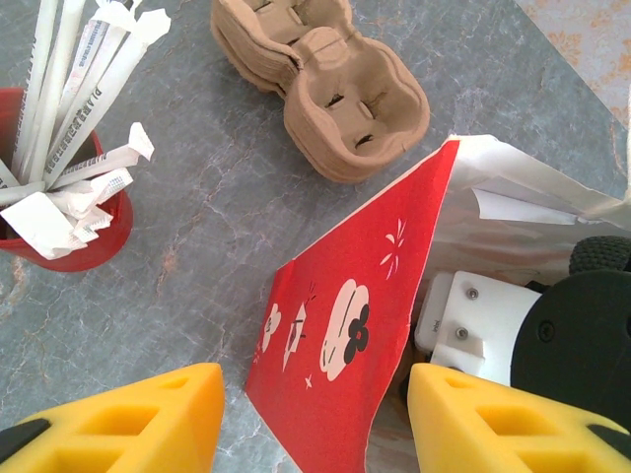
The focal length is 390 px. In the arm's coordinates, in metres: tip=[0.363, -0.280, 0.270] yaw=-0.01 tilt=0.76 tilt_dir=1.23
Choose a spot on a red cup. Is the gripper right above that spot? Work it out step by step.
Red cup: at (102, 250)
Spot straight below the gripper: (231, 353)
Offset right in the picture ≈ -0.104 m
Offset up in the picture ≈ 0.078 m
Picture right, in the arm's axes = (cos(yaw), sin(yaw)) = (cos(-0.01), sin(-0.01)) = (1.000, -0.010)
Picture up, in the arm's axes = (-sin(yaw), cos(yaw)) = (0.010, 1.000)
Move = offset right × picture right + offset up × picture up = -0.104 × (1.000, -0.010) + 0.078 × (0.010, 1.000) = (-0.103, 0.079) m
Target = tip + move = (0.363, -0.280) + (-0.103, 0.079) = (0.260, -0.201) m
Length of the move = √((-0.103)² + 0.079²) = 0.130 m
Lined up (within 0.02 m)? 0.130 ≥ 0.02, so no
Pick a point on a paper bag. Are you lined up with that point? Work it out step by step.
Paper bag: at (514, 219)
Spot straight below the gripper: (231, 353)
Offset right in the picture ≈ 0.086 m
Offset up in the picture ≈ 0.055 m
Picture right, in the arm's axes = (cos(yaw), sin(yaw)) = (cos(-0.01), sin(-0.01)) = (1.000, -0.010)
Picture up, in the arm's axes = (-sin(yaw), cos(yaw)) = (0.010, 1.000)
Move = offset right × picture right + offset up × picture up = 0.086 × (1.000, -0.010) + 0.055 × (0.010, 1.000) = (0.087, 0.054) m
Target = tip + move = (0.363, -0.280) + (0.087, 0.054) = (0.450, -0.226) m
Length of the move = √(0.087² + 0.054²) = 0.102 m
Lined up (within 0.02 m)? 0.102 ≥ 0.02, so no
